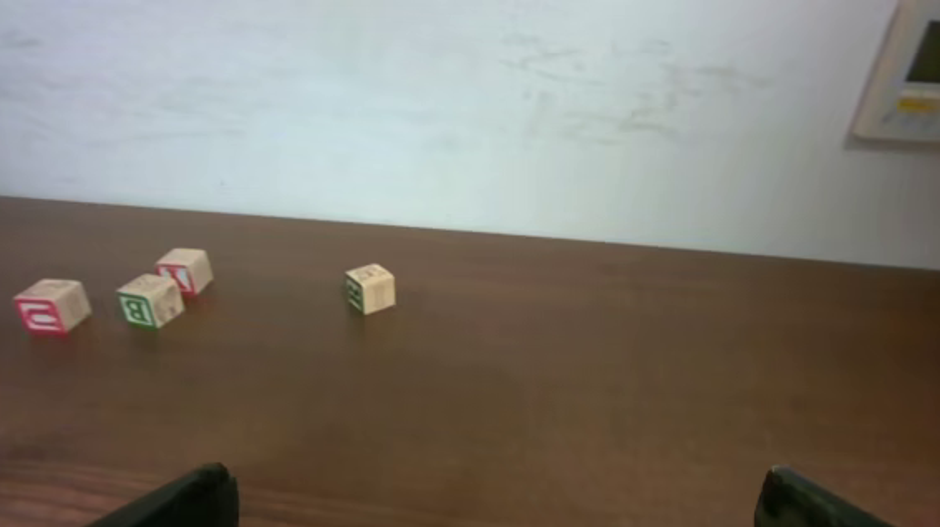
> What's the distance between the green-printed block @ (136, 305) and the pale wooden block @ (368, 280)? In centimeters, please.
18 centimeters
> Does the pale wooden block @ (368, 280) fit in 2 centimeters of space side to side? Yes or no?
No
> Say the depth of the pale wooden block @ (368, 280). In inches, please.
18 inches
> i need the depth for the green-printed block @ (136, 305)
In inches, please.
16 inches
